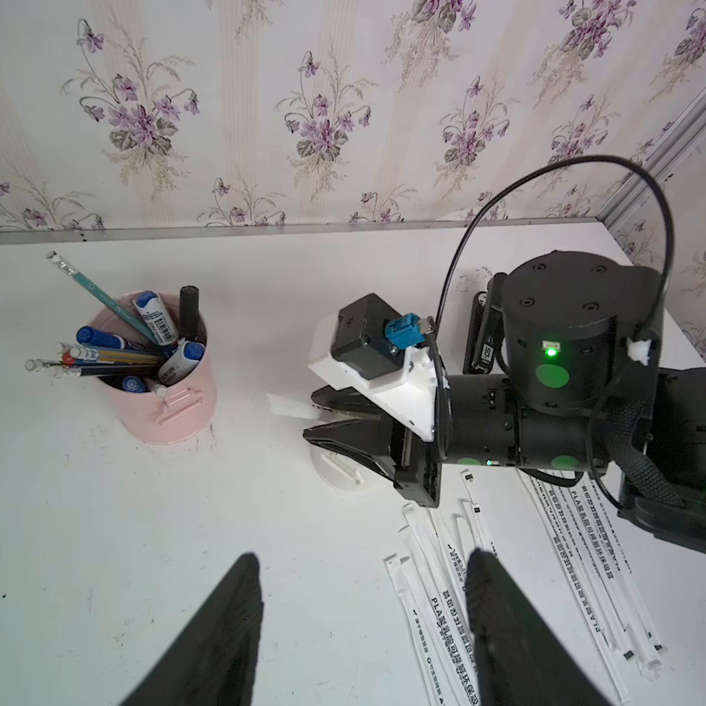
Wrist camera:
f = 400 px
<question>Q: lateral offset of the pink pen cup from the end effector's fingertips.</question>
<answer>left 0.182 m</answer>
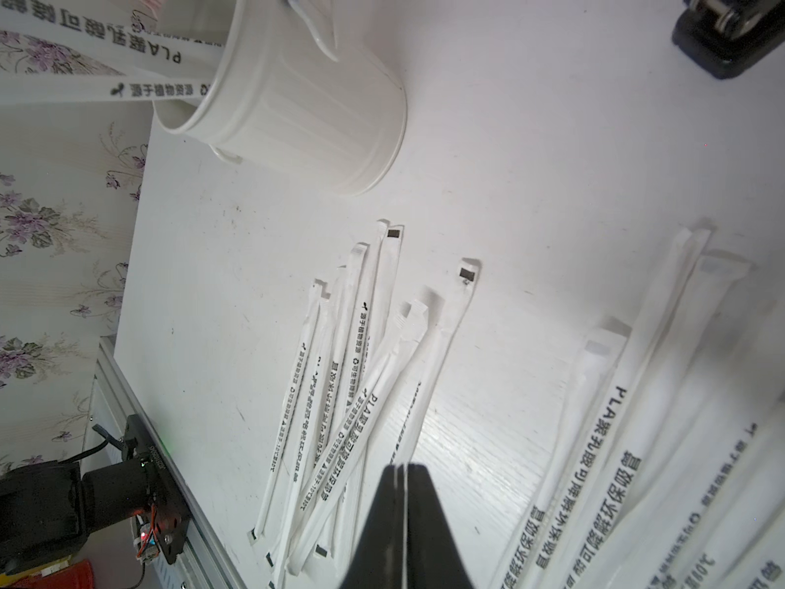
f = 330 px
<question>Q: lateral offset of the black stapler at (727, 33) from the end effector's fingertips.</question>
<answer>right 0.114 m</answer>
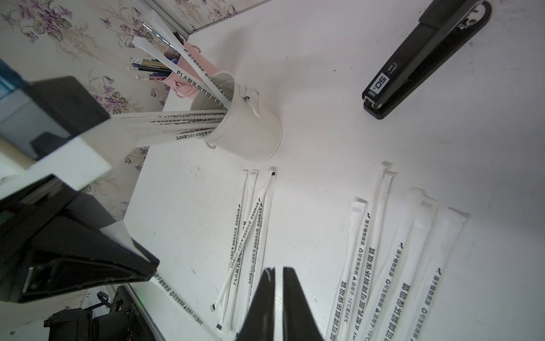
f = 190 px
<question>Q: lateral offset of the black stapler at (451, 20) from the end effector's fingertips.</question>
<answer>right 0.169 m</answer>
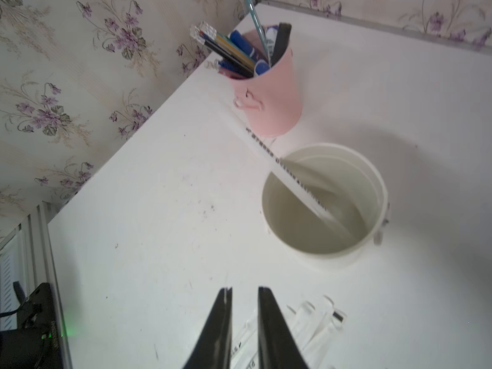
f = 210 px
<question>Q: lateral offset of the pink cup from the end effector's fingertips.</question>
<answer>right 0.032 m</answer>
